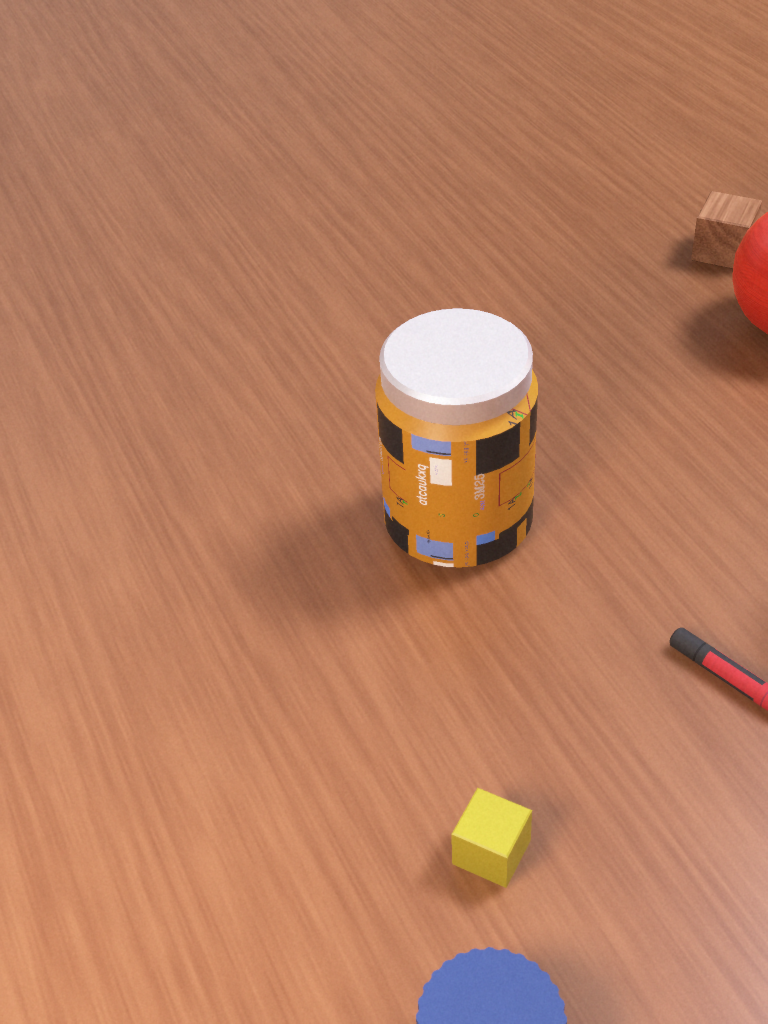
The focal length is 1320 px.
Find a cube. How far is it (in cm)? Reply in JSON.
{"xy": [723, 227], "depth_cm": 76.4}
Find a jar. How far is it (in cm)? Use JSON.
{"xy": [457, 436], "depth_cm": 55.9}
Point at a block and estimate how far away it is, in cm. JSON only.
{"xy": [491, 837], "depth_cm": 49.3}
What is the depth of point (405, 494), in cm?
59.4
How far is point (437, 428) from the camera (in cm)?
56.0
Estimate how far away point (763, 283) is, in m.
0.691
